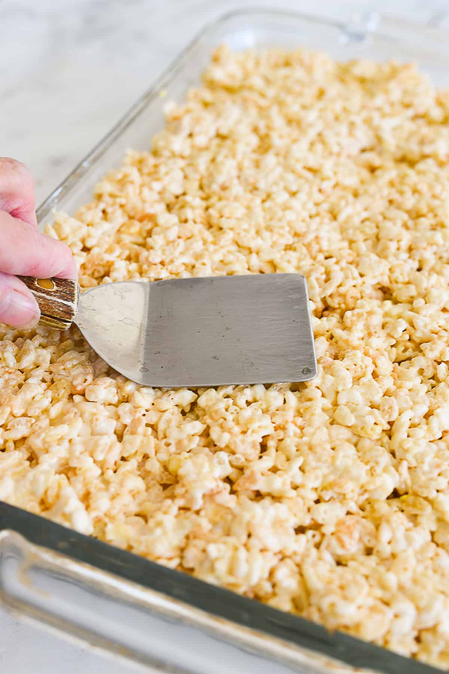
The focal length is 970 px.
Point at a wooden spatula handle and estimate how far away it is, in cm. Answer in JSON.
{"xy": [54, 300], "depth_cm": 45.2}
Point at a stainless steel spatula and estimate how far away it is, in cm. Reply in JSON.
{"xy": [191, 328], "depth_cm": 47.2}
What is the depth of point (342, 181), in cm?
56.1
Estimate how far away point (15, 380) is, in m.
0.463
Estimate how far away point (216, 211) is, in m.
0.537
